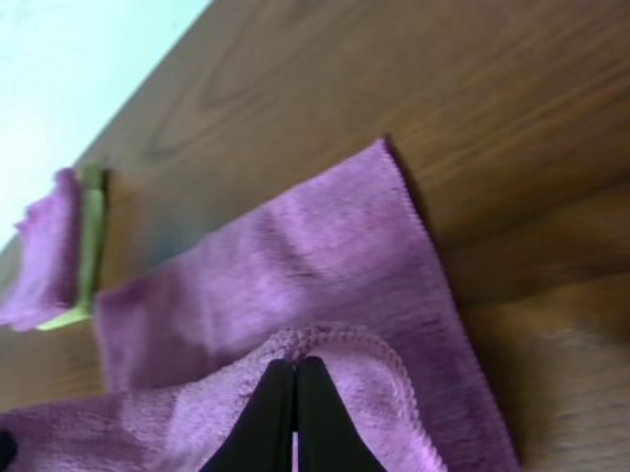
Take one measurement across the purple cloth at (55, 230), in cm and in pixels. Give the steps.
Real size ≈ 18.1 cm
Endpoints: (22, 330), (74, 176)
Size in the image = √((74 - 22)² + (330 - 176)²) = 163 px
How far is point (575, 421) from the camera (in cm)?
13.4
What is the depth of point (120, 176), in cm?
44.4
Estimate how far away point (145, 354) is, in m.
0.318
